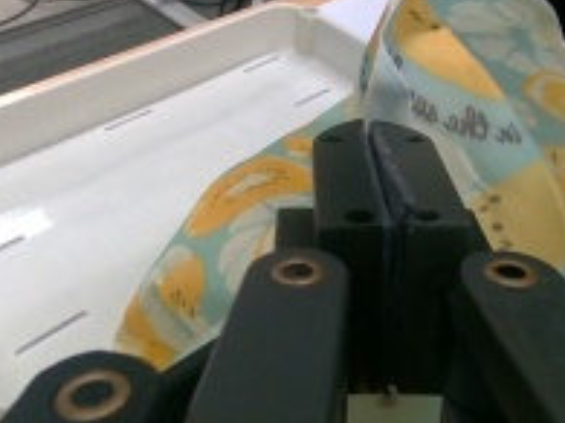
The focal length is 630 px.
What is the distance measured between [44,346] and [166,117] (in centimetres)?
18.2

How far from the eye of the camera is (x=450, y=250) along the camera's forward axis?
0.282 ft

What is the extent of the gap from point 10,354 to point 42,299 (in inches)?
1.25

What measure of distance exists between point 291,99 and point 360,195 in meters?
0.362

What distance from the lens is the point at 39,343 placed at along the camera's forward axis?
0.300 metres

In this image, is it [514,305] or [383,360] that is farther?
[383,360]

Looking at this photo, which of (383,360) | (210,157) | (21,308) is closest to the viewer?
(383,360)

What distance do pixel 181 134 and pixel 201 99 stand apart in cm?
4.1

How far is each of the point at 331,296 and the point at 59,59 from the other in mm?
1775

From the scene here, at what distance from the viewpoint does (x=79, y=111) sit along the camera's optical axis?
404mm

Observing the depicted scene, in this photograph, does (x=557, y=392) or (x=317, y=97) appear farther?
(x=317, y=97)

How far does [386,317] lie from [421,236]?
0.013 metres

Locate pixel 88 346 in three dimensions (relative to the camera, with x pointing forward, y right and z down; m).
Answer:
(0.301, -0.089, 0.062)

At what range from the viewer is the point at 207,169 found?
393 millimetres

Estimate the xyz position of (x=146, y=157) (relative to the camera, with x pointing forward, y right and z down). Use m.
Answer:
(0.398, -0.084, -0.034)

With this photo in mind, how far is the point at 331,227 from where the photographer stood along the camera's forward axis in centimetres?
8.9

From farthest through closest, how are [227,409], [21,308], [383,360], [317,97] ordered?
[317,97] > [21,308] > [383,360] > [227,409]

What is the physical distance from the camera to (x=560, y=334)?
64mm

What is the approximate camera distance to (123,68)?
0.411 metres

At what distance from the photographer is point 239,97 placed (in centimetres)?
44.9

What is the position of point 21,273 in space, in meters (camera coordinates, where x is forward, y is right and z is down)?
(0.329, -0.132, 0.031)

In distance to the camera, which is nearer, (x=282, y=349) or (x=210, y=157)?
(x=282, y=349)

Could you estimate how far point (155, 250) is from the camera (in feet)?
1.132
